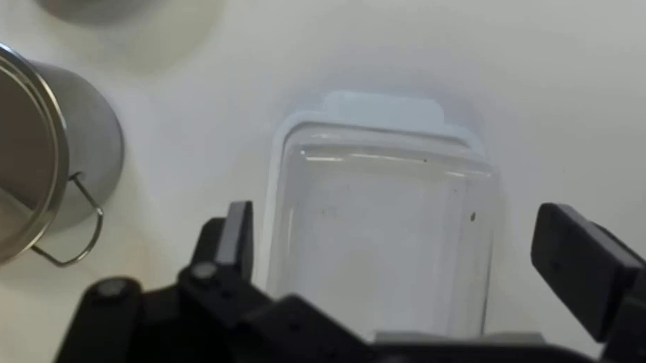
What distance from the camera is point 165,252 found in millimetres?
285

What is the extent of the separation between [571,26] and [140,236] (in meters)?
0.255

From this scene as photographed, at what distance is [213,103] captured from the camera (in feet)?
0.911

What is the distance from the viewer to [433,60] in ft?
0.889

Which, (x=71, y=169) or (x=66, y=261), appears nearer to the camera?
(x=71, y=169)

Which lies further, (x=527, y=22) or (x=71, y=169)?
(x=527, y=22)

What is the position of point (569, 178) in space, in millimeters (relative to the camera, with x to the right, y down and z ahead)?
(127, -2, 273)

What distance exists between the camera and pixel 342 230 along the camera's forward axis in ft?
0.913

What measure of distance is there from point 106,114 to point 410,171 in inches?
6.45

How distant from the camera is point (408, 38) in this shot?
27.0 cm

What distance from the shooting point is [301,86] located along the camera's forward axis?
0.902 ft

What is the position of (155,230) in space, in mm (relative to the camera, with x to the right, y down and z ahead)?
(-94, 28, 285)

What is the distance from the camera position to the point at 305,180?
278 millimetres

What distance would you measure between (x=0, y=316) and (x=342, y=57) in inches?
9.70

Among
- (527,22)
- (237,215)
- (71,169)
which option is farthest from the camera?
(527,22)

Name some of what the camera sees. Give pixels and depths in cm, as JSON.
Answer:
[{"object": "food container", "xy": [364, 190], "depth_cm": 27.7}, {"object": "whitish lid", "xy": [382, 108], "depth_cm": 27.4}]

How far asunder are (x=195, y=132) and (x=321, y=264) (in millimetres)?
100

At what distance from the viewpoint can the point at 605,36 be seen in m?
0.266
